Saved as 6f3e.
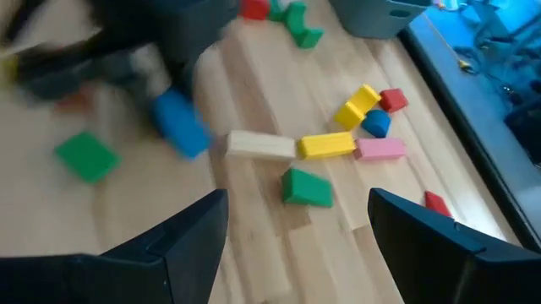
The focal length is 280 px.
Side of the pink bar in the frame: right.
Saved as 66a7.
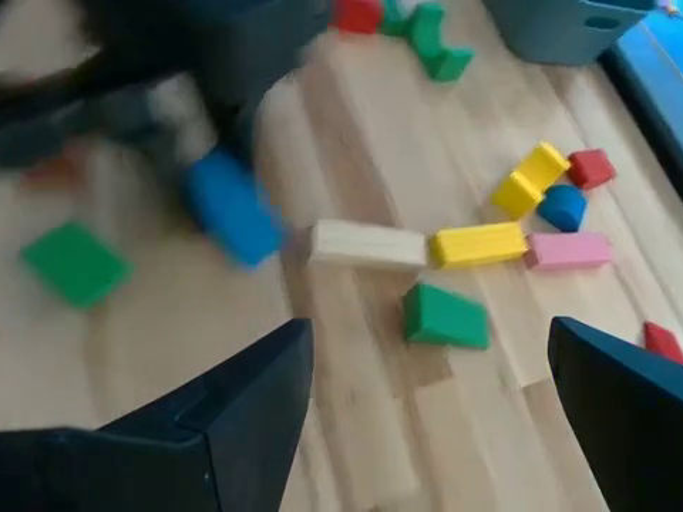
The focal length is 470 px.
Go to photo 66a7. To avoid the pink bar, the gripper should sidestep left.
